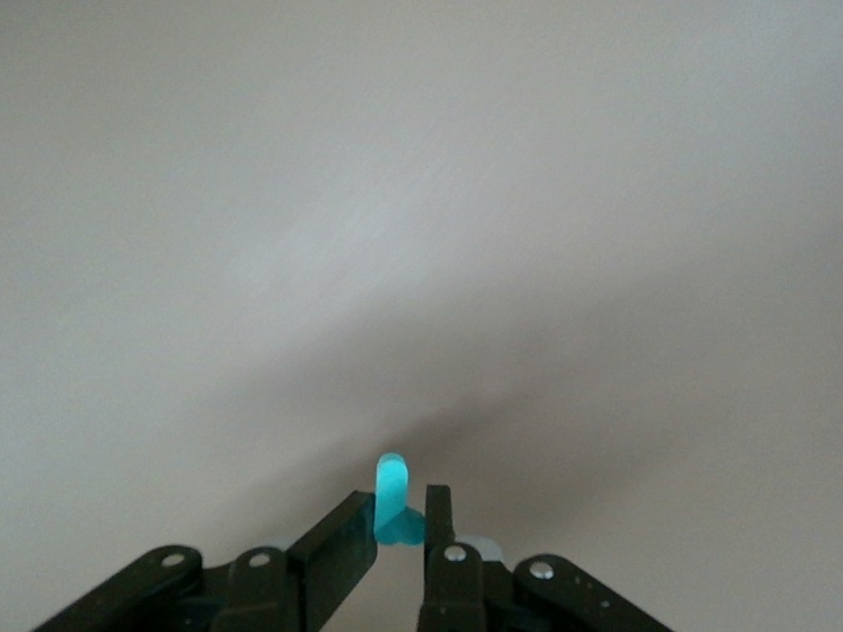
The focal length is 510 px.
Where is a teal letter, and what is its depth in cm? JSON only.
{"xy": [391, 498], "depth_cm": 15.3}
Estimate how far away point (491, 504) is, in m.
0.256
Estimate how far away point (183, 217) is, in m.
0.238
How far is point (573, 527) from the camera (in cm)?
25.9
